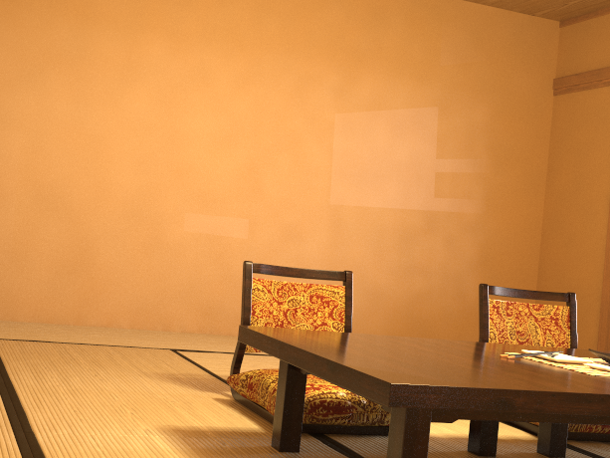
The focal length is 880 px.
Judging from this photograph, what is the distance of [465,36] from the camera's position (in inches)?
252

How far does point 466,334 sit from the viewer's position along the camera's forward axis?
6.45m

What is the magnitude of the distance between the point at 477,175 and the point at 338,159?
1.10 metres

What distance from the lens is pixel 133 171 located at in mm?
5462

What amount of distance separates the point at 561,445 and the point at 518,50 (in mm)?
4089

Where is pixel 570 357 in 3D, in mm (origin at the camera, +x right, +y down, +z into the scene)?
(825, 400, 2824)

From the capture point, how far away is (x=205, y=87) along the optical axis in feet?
18.5

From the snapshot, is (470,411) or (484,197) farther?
(484,197)

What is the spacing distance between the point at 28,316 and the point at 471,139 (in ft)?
10.9

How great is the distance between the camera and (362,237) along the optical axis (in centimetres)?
610

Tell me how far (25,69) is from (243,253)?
1.79 m

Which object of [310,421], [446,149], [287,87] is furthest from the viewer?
[446,149]

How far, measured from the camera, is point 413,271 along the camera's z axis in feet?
20.5

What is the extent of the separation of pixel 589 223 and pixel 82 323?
349 centimetres

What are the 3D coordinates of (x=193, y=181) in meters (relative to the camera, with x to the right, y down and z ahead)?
(-0.71, -0.30, 5.62)

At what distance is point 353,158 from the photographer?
19.9 ft

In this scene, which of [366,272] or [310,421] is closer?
[310,421]

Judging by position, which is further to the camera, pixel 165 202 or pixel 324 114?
pixel 324 114

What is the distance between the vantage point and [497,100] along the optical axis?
6.51 m

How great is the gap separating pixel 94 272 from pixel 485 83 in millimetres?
3116

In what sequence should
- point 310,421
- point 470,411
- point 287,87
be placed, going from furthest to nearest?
point 287,87, point 310,421, point 470,411

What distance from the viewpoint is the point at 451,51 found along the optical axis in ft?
20.8

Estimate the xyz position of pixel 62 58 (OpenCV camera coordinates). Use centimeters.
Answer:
(-148, -104, 527)
